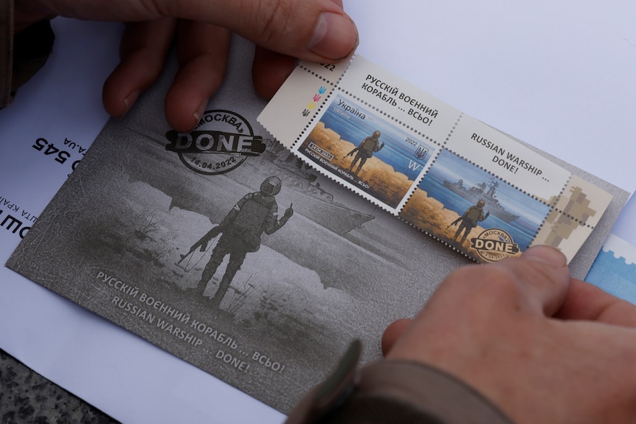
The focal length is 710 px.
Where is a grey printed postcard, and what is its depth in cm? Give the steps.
Location: (233, 246)
Edges: (52, 202), (583, 273)
Apparent span = sqrt((583 - 52)^2 + (273 - 202)^2) = 536 px
Physical span: about 15.0 cm
Depth = focal length * physical span / apparent span = 710 * 15.0 / 536 = 19.9 cm
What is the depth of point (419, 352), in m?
0.136
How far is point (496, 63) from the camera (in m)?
0.211
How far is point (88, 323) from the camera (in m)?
0.195
